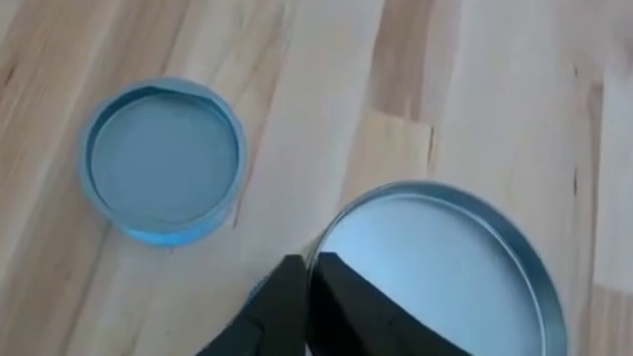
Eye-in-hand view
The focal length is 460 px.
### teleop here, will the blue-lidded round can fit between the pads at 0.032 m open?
No

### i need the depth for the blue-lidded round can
About 0.189 m

